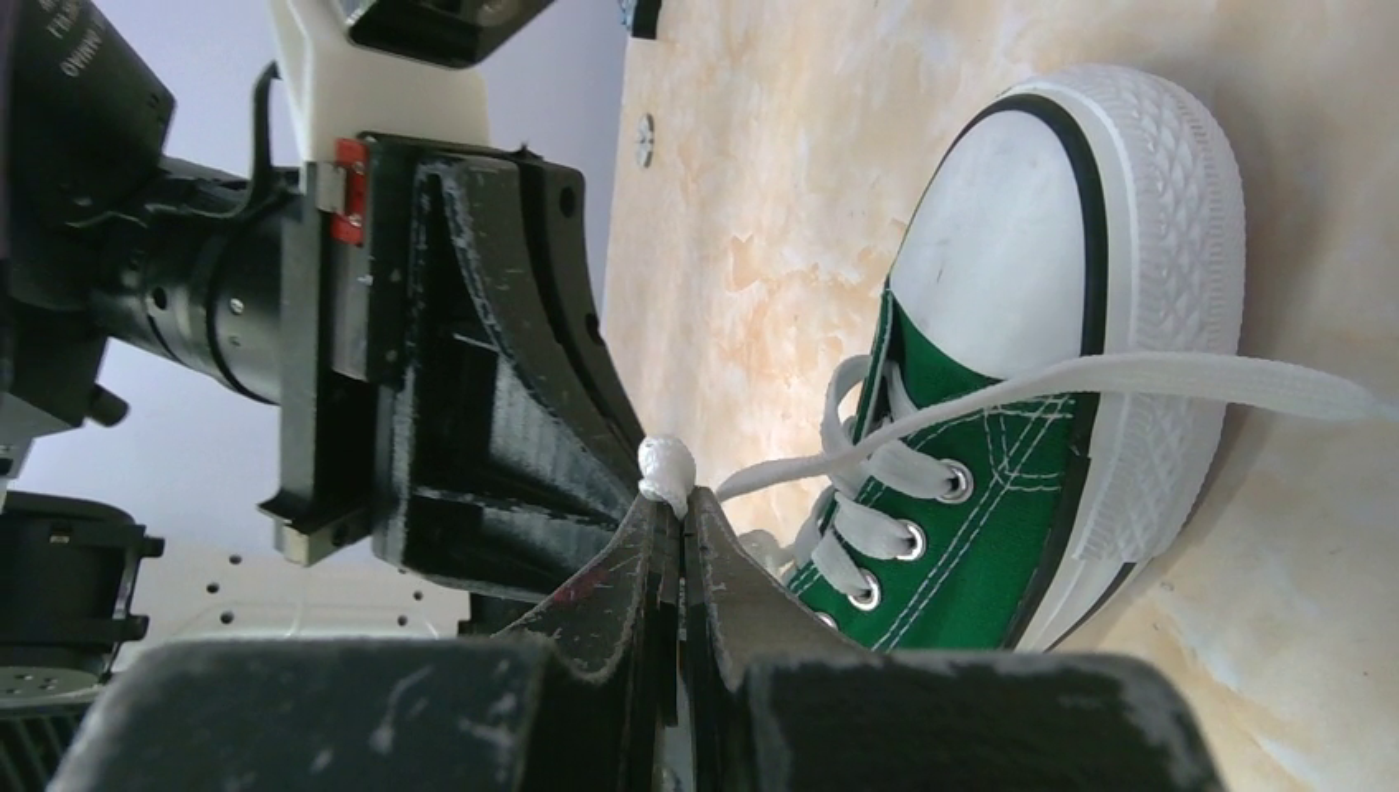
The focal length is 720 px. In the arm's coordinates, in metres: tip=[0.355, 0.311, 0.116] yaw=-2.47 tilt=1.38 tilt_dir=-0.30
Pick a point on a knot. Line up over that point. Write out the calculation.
Knot: pixel (662, 454)
Going straight down, the gripper lands at: (858, 496)
Gap right in the picture ≈ 0.003 m
Gap up in the picture ≈ 0.009 m
Picture right, in the arm's axes = (cos(yaw), sin(yaw)) = (cos(-2.47), sin(-2.47)) = (-0.783, -0.622)
Picture up, in the arm's axes = (-sin(yaw), cos(yaw)) = (0.622, -0.783)
Move = gap right * picture right + gap up * picture up = 0.003 * (-0.783, -0.622) + 0.009 * (0.622, -0.783) = (0.003, -0.009) m
Goal = tip + move = (0.355, 0.311) + (0.003, -0.009) = (0.358, 0.302) m
Distance to move = sqrt(0.003^2 + (-0.009)^2) = 0.009 m
Lined up before moving (within 0.02 m)? 0.009 < 0.02, so yes
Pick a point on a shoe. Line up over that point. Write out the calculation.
Shoe: pixel (1051, 372)
Going straight down, the gripper lands at: (858, 496)
Gap right in the picture ≈ 0.041 m
Gap up in the picture ≈ 0.025 m
Picture right, in the arm's axes = (cos(yaw), sin(yaw)) = (cos(-2.47), sin(-2.47)) = (-0.783, -0.622)
Picture up, in the arm's axes = (-sin(yaw), cos(yaw)) = (0.622, -0.783)
Move = gap right * picture right + gap up * picture up = 0.041 * (-0.783, -0.622) + 0.025 * (0.622, -0.783) = (-0.017, -0.045) m
Goal = tip + move = (0.355, 0.311) + (-0.017, -0.045) = (0.338, 0.266) m
Distance to move = sqrt((-0.017)^2 + (-0.045)^2) = 0.048 m
Lined up before moving (within 0.02 m)? 0.048 >= 0.02, so no
